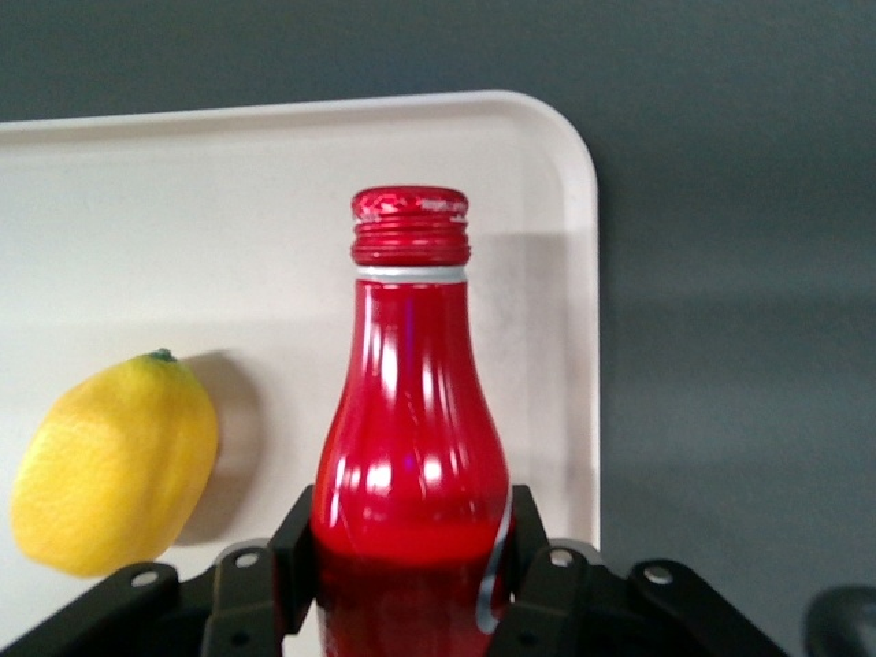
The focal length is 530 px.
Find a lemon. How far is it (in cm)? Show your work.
Position in the image: (115, 464)
Edge pixels: (43, 421), (192, 511)
Size in the image = √((192 − 43)² + (511 − 421)²) = 174 px
Actual size ≈ 5.3 cm
Depth = focal length × actual size / size in the image = 530 × 5.3 / 174 = 16.1 cm
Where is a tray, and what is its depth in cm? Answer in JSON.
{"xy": [561, 207], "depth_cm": 18.9}
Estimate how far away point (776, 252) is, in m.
0.186
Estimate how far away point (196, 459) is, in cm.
17.7
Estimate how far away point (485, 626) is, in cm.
12.1
